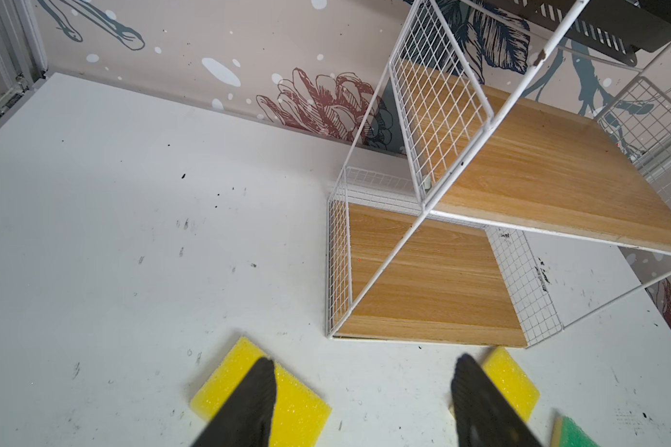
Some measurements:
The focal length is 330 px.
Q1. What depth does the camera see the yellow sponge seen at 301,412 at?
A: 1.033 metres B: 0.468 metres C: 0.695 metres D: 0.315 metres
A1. D

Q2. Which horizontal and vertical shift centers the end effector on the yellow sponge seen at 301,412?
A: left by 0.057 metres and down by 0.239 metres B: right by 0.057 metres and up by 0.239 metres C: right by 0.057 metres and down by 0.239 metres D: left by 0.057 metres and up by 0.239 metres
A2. A

